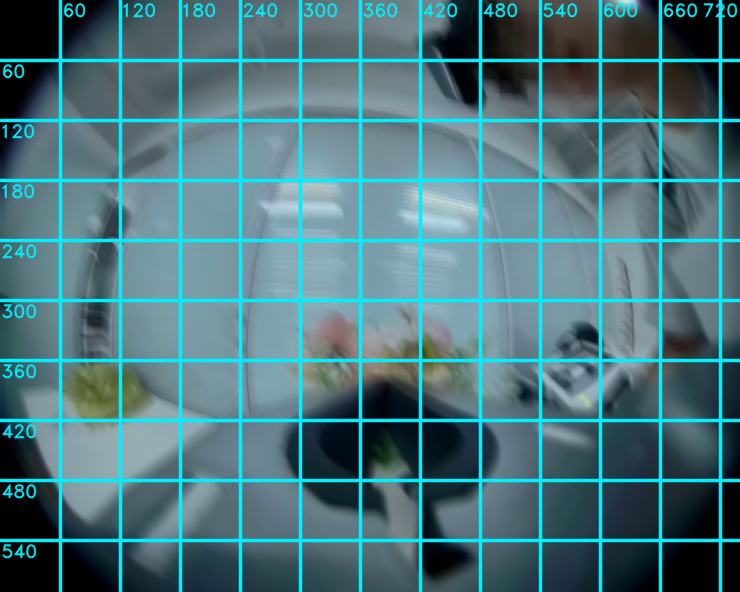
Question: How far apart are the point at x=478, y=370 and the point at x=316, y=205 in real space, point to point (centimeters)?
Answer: About 102.2 cm.

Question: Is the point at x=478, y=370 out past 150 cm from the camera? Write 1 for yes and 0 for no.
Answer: 0

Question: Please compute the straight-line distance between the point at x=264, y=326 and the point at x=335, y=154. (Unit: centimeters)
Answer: About 87.8 cm apart.

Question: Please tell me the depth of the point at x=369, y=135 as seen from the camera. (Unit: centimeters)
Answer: 78.9 cm or so.

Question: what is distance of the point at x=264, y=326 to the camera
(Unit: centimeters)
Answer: 57.8 cm from the camera.

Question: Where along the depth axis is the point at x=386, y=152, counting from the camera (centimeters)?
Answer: Roughly 78.3 cm.

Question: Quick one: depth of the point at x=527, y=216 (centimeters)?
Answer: The camera is 87.3 cm from the point at x=527, y=216.

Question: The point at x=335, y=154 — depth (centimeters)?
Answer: 73.6 cm, roughly.

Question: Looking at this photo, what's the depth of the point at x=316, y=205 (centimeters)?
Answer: Estimated at 67.9 cm.

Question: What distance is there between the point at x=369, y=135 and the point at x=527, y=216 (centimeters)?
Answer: Approximately 111.8 cm.

